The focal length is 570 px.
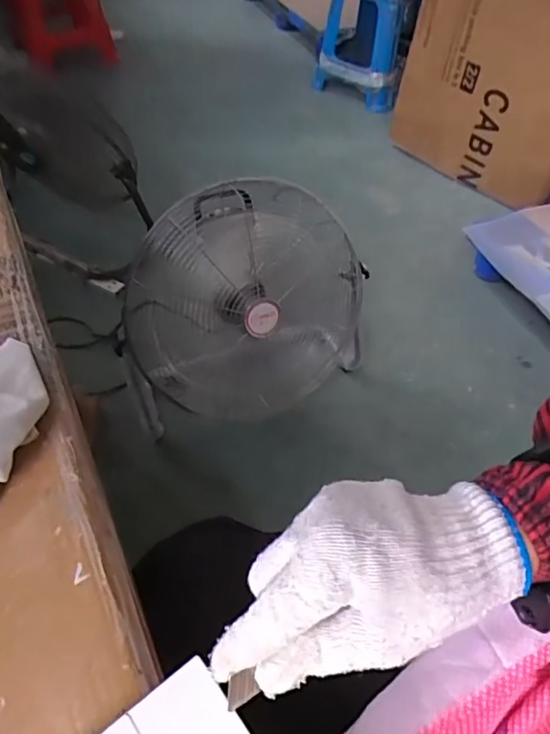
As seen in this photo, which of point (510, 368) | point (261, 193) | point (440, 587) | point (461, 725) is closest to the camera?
point (440, 587)

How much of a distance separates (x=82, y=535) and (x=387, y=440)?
1051 millimetres

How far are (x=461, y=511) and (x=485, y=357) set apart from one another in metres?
1.267

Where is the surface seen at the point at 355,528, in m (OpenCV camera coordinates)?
(0.035, 0.071, 0.250)

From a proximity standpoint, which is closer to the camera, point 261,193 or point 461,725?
point 461,725

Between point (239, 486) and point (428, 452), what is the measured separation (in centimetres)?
44.5

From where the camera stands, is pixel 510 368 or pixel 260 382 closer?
pixel 260 382

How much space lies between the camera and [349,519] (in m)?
0.254

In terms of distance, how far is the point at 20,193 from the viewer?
1.429 meters

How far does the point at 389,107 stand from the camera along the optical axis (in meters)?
2.037

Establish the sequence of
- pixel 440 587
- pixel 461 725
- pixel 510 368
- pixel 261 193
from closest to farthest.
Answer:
pixel 440 587 → pixel 461 725 → pixel 261 193 → pixel 510 368

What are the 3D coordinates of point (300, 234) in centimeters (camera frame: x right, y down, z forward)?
(5.0, -26.2, 112.2)

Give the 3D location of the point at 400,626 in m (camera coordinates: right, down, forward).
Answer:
(0.054, 0.111, 0.244)

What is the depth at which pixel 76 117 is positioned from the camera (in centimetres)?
117.1

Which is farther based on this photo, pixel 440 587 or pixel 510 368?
pixel 510 368

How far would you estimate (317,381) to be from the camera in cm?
132.6

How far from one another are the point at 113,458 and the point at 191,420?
0.570ft

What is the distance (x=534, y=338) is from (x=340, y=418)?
0.581m

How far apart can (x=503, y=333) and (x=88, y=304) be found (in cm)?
106.7

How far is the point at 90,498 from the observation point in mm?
346

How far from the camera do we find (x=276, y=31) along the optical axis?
2.053m

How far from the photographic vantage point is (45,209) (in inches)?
57.87

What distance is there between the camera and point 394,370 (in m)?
1.402
